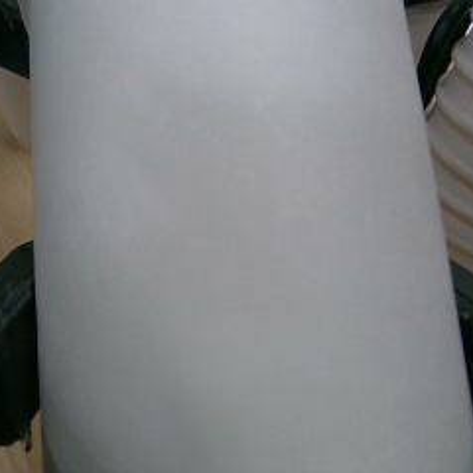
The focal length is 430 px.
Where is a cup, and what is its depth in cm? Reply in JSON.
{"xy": [239, 237], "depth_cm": 5.5}
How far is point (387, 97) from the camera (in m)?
0.061
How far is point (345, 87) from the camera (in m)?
0.058
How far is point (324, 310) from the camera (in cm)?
5.4
